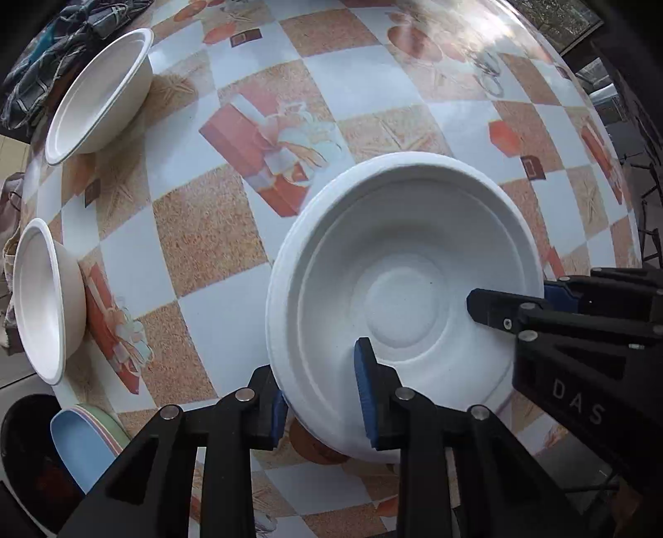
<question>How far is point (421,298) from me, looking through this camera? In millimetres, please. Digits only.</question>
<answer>130</answer>
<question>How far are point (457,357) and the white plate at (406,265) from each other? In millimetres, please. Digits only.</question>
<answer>59</answer>
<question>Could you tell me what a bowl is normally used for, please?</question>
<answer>Holding or serving food</answer>
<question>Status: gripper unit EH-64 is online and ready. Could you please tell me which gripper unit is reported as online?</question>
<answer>EH-64</answer>
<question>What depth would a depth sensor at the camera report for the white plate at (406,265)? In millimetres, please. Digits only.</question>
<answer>129</answer>
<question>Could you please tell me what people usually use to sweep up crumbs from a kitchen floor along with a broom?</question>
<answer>A dustpan</answer>
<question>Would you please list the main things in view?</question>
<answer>There are three white bowls, a small stack of colored bowls or cups, a patterned tablecloth, and black gripper jaws with blue tips.</answer>
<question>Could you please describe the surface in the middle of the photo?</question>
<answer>It is a table with a checkered covering in white and brownish tones, decorated with printed pictures.</answer>
